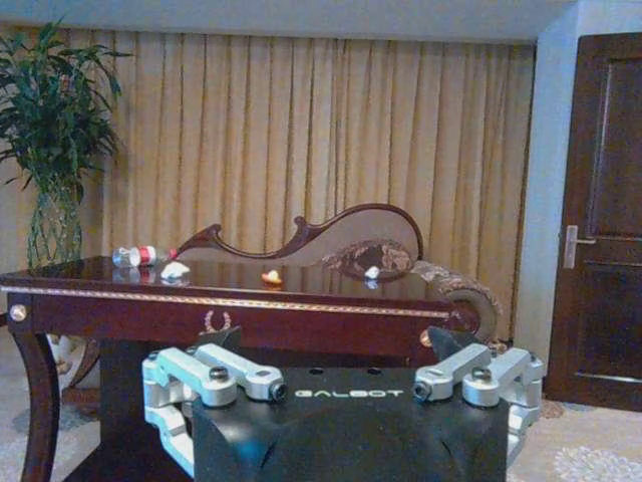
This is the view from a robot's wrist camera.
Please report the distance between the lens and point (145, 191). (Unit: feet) 10.4 feet.
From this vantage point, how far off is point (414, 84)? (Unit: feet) That's 10.0 feet.
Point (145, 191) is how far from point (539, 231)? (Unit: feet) About 9.5 feet.
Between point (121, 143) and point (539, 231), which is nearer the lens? Point (539, 231) is nearer the lens.
